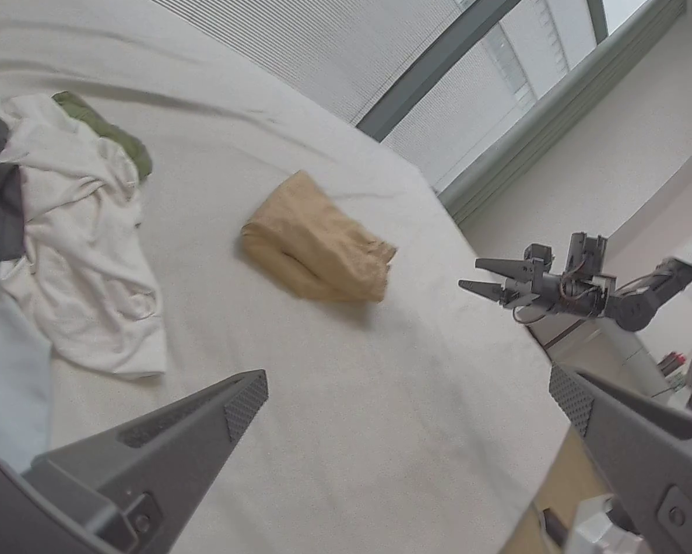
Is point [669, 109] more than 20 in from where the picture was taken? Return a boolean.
True

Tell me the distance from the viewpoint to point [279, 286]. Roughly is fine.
17 in

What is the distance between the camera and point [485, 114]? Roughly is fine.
58 in

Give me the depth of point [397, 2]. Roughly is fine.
38 in

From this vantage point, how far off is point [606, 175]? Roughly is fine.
56 in

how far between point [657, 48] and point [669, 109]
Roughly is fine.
22 in

